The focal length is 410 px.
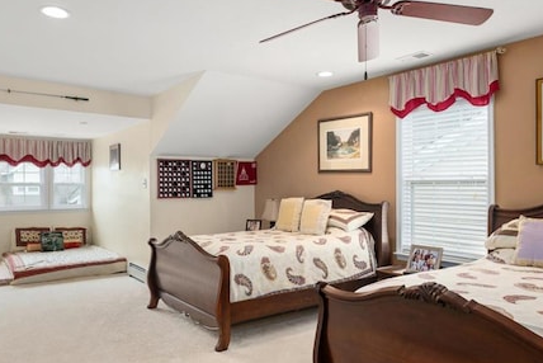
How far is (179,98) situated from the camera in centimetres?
467

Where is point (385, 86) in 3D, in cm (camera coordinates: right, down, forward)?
(122, -102, 460)

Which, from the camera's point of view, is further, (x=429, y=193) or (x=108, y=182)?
(x=108, y=182)

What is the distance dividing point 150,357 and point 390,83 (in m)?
3.51

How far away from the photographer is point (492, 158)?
3770 mm

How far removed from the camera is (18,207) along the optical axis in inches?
267

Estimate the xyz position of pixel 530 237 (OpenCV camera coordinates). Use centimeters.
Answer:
(185, 41, 305)

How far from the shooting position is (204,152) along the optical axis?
5628 millimetres

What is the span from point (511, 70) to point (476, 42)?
15.0 inches

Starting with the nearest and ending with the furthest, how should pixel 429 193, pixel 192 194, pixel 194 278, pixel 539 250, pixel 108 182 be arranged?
pixel 539 250 → pixel 194 278 → pixel 429 193 → pixel 192 194 → pixel 108 182

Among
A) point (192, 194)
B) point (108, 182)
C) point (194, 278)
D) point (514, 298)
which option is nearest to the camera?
point (514, 298)

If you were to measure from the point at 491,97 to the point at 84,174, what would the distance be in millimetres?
6481

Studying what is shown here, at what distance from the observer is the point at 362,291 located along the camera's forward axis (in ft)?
7.17

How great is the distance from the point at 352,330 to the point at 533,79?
2.71m

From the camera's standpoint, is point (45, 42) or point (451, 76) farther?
point (451, 76)

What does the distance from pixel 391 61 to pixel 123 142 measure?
3913mm

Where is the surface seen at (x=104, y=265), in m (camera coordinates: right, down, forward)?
(-2.40, 1.21, 5.78)

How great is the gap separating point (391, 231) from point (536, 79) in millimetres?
1895

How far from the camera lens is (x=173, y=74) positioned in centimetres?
433

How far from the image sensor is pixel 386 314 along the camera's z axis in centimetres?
199

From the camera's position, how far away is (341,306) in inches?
87.2

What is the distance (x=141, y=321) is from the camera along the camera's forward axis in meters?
3.79

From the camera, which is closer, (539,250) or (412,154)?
(539,250)
